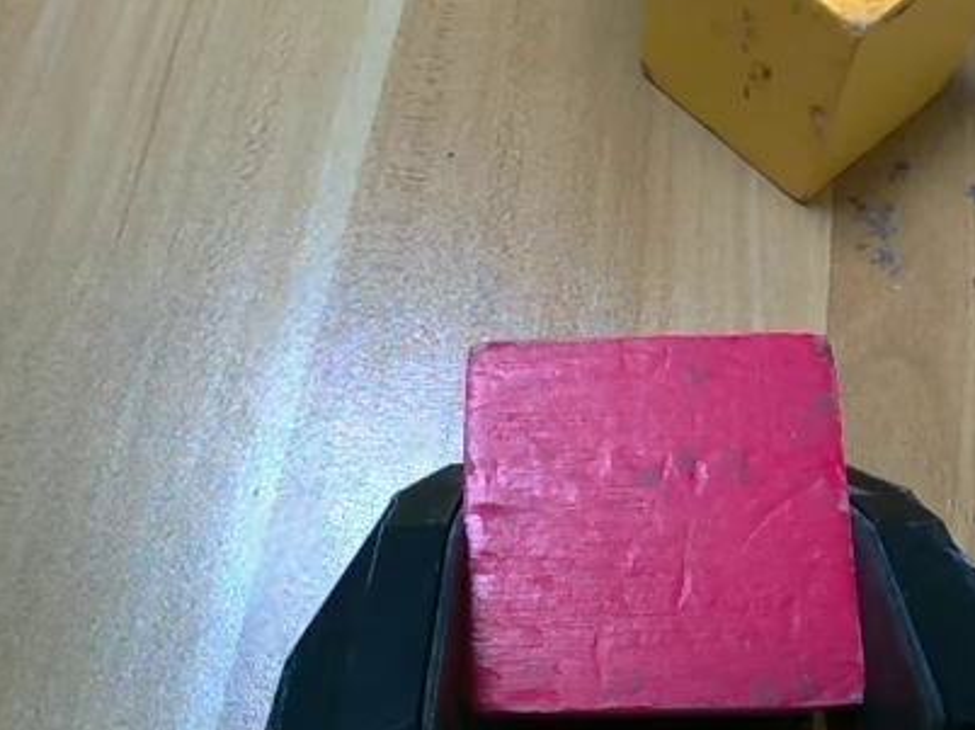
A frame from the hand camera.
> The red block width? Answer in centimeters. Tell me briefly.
Something like 4.3 cm.
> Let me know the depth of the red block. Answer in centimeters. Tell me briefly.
Roughly 10.7 cm.
